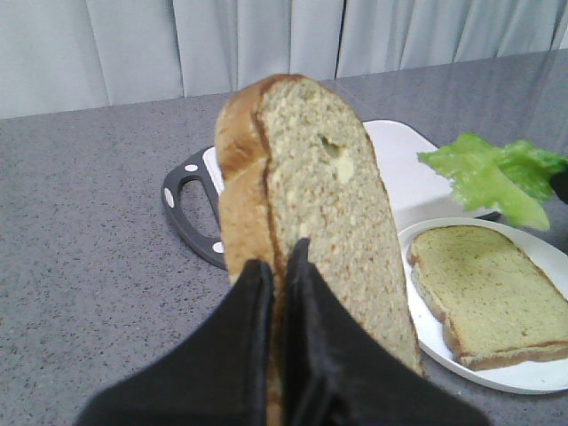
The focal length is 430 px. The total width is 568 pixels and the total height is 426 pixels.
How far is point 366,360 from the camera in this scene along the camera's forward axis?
0.07m

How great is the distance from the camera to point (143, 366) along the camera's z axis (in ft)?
1.05

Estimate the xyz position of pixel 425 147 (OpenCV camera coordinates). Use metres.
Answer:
(0.189, -0.061, 0.586)

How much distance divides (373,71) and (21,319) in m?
0.70

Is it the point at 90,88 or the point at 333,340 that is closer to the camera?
the point at 333,340

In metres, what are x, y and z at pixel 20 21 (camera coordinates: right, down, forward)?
(-0.351, -0.228, 0.582)

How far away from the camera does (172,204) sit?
44.3cm

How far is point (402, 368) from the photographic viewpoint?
7.1cm

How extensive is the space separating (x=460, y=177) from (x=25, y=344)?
1.163ft

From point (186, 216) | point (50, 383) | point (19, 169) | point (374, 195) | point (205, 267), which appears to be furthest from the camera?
point (19, 169)

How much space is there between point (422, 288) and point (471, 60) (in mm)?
695

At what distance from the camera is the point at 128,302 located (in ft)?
1.21

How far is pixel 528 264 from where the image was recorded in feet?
1.26

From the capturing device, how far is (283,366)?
0.350ft

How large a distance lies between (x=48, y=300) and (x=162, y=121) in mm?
340

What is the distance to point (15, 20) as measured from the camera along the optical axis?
58.0 centimetres

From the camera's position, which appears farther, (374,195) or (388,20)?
(388,20)

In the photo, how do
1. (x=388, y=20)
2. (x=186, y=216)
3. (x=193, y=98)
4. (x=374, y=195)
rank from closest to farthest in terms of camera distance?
(x=374, y=195) → (x=186, y=216) → (x=193, y=98) → (x=388, y=20)

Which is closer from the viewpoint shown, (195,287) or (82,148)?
(195,287)

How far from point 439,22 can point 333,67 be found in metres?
0.23

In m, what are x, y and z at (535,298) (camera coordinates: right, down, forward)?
(0.200, 0.084, 0.350)

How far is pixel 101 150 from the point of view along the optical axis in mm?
572

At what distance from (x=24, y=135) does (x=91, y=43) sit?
6.21 inches
